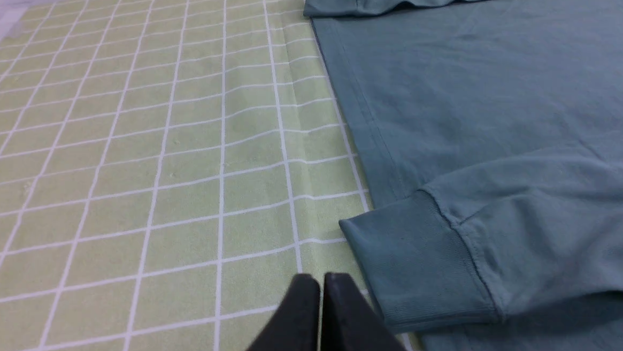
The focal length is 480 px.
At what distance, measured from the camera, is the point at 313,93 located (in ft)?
1.374

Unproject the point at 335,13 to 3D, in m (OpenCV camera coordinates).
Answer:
(0.026, -0.176, 0.530)

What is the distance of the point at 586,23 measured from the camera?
0.450 metres

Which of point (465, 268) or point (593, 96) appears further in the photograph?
point (593, 96)

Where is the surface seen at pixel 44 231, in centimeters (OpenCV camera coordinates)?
(-18.1, 3.8, 32.8)

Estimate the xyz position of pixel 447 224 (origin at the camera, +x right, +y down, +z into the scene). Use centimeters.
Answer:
(7.6, 2.7, 26.7)

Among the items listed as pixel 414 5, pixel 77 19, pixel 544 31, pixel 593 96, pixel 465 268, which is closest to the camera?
pixel 465 268

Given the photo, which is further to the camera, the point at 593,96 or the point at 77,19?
the point at 77,19

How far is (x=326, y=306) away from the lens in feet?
0.323

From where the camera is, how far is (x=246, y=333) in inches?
9.81

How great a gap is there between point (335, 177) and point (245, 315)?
0.117 metres

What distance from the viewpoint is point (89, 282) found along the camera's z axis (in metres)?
0.289

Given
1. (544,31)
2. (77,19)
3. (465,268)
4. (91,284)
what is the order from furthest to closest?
(77,19) → (544,31) → (91,284) → (465,268)

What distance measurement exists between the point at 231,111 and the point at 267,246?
163 mm

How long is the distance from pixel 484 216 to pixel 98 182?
273 millimetres

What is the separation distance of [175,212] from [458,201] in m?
0.183

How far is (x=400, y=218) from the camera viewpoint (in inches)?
11.21

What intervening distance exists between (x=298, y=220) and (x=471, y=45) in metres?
0.256

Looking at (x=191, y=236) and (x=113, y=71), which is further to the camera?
(x=113, y=71)

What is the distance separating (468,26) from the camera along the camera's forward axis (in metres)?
0.477

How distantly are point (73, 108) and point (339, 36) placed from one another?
0.873ft

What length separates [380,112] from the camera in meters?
0.384

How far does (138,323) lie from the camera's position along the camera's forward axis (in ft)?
0.859
